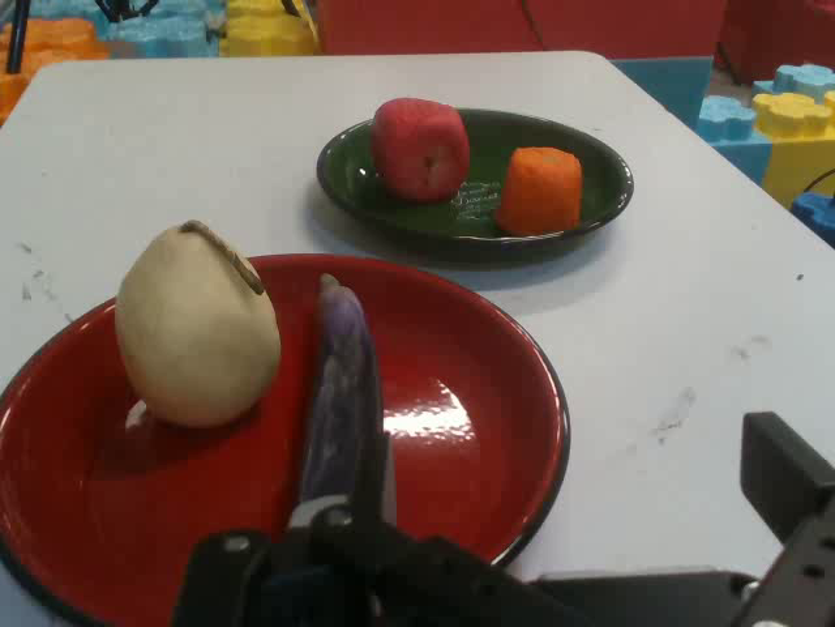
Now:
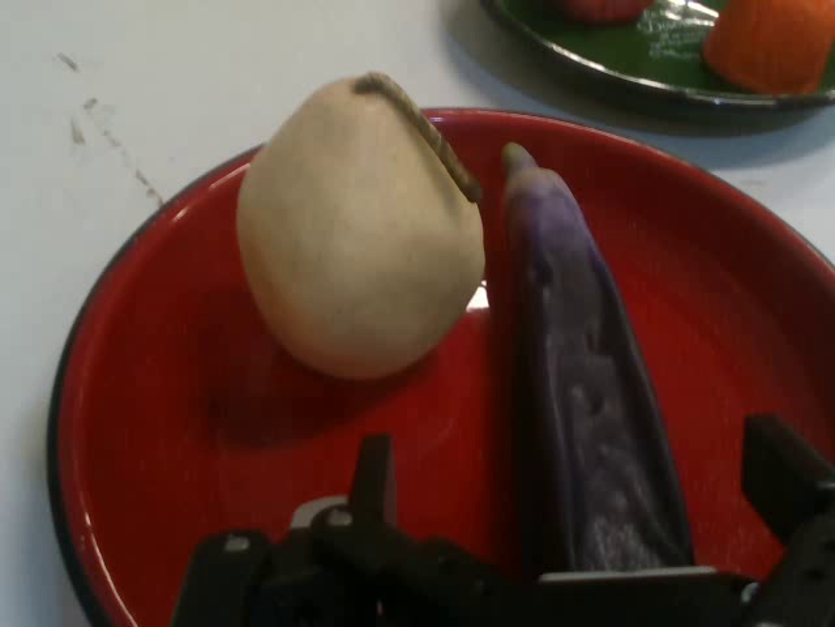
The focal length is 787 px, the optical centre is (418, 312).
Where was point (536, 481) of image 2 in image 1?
[303, 469]
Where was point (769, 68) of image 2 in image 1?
[533, 221]
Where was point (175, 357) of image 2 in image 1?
[71, 417]
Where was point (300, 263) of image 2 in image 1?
[144, 336]
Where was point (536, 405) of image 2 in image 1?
[310, 425]
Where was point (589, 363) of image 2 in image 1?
[347, 397]
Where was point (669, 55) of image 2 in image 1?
[471, 219]
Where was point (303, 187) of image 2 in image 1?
[146, 290]
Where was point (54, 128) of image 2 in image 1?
[10, 291]
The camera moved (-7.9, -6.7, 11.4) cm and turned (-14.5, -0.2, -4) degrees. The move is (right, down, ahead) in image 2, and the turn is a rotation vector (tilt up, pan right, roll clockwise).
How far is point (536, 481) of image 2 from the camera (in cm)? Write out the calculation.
Same point in image 1: (303, 469)
Lens distortion: small
Without the rotation = (303, 469) rotated by (14.5, 0.2, 4) degrees = (304, 260)
Shift in x = 304 - 536 = -232 px
Pixels from centre = 304 - 418 = -114 px
Depth = (focal length · move right - pixels from centre · move ahead) / shift = (787 · (-7.9) - (-114) · 11.4) / (-232) = (-6217.3 - (-1299.6)) / (-232) = -4917.7 / (-232) = 21.2 cm
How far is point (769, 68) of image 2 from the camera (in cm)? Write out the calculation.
Same point in image 1: (533, 221)
Lens distortion: small
Without the rotation = (533, 221) rotated by (14.5, 0.2, 4) degrees = (557, 18)
Shift in x = 557 - 769 = -212 px
Pixels from centre = 557 - 418 = 139 px
Depth = (focal length · move right - pixels from centre · move ahead) / shift = (787 · (-7.9) - 139 · 11.4) / (-212) = (-6217.3 - 1584.6) / (-212) = -7801.9 / (-212) = 36.8 cm
